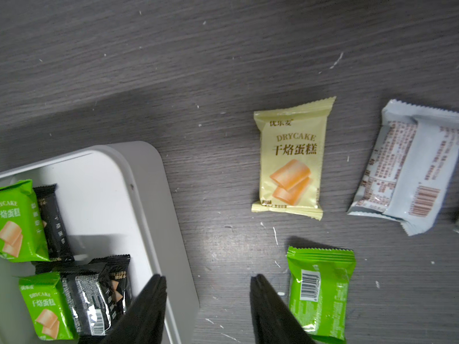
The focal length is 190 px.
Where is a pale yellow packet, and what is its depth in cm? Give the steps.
Position in the image: (292, 158)
Opposite edges: (259, 150), (322, 158)
Apparent size = sqrt((322 - 259)^2 + (158 - 150)^2) = 64 px
Actual size ≈ 4.6 cm
Distance = focal length * actual size / apparent size = 190 * 4.6 / 64 = 13.7 cm
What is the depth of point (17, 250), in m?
0.180
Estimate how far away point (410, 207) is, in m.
0.138
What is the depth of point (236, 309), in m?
0.197
